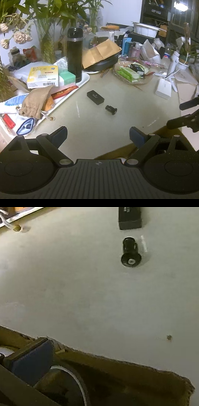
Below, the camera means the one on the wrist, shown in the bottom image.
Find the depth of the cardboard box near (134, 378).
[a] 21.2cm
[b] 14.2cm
[a]
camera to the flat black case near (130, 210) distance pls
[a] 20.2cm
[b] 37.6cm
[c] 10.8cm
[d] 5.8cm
[b]
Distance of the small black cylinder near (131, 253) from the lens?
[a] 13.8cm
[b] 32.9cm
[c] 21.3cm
[b]
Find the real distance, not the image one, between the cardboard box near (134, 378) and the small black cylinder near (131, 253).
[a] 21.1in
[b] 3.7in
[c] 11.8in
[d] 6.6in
[d]
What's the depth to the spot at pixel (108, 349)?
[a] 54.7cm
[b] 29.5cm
[b]
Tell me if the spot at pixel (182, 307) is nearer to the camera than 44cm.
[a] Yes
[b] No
[a]
